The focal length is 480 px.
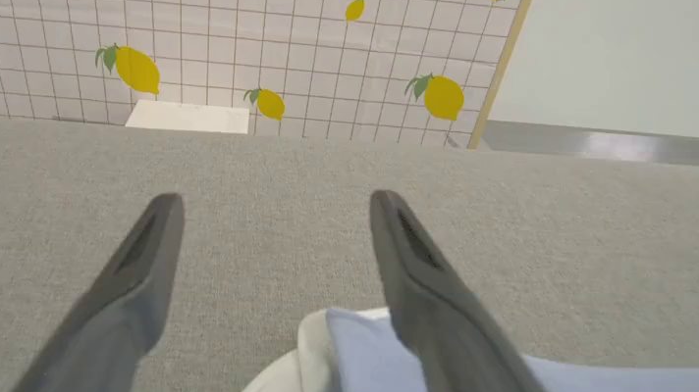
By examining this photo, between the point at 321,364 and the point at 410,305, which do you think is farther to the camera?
the point at 321,364

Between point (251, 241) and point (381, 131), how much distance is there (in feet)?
2.32

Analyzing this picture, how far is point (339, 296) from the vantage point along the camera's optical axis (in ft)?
0.91

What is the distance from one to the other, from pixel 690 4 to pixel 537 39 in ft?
1.06

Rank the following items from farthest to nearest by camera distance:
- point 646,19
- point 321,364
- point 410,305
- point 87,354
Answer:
1. point 646,19
2. point 321,364
3. point 410,305
4. point 87,354

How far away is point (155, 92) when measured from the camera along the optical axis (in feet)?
2.86

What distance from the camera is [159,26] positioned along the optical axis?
0.80m

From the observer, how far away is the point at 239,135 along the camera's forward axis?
0.41m

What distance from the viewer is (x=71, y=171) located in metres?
0.32

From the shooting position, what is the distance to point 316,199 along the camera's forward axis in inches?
13.72

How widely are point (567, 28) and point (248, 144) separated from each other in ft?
3.13

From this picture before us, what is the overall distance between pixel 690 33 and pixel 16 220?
136.2cm

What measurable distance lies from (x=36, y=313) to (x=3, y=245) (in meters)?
0.06

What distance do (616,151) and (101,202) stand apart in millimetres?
1307

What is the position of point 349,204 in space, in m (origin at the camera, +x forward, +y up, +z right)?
(0.352, -0.005, -0.001)

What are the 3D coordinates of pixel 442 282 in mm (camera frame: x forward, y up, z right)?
(88, -15, 16)

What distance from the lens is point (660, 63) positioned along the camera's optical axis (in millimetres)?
1202

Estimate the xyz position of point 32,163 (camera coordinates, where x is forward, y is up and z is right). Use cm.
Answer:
(32.6, 2.5, -24.0)

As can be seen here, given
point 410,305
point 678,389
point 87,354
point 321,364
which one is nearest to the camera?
point 87,354

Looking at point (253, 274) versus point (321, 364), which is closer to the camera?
point (321, 364)

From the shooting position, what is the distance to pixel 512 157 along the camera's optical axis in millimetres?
475

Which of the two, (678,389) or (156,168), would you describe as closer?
(678,389)

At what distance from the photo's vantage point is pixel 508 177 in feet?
1.42
